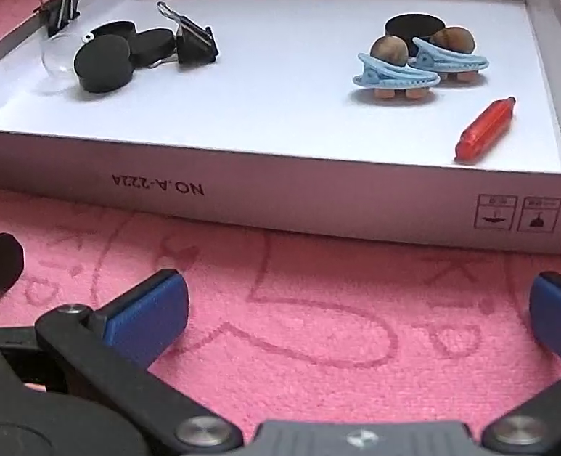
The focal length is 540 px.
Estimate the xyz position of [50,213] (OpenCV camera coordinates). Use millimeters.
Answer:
(-96, -3, 212)

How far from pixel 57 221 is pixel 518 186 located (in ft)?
0.565

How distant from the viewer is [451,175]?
15.2 cm

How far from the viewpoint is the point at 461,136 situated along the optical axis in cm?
20.4

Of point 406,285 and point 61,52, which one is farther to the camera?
point 61,52

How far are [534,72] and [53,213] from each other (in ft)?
0.776

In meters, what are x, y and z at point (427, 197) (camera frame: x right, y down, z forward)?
(0.044, -0.009, 0.160)

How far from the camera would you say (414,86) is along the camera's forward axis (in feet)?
0.763

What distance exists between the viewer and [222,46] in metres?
0.300

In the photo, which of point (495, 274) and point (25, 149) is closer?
point (495, 274)

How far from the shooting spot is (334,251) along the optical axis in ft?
0.596

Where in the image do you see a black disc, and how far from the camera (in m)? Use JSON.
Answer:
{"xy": [416, 25], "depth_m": 0.270}

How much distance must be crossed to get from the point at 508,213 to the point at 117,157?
13.3 centimetres

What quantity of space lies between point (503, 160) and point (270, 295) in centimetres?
10.7

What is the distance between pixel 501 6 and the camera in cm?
30.2

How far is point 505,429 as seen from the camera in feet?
0.192

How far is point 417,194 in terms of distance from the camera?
0.527ft

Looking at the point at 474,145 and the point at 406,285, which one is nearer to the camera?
the point at 406,285
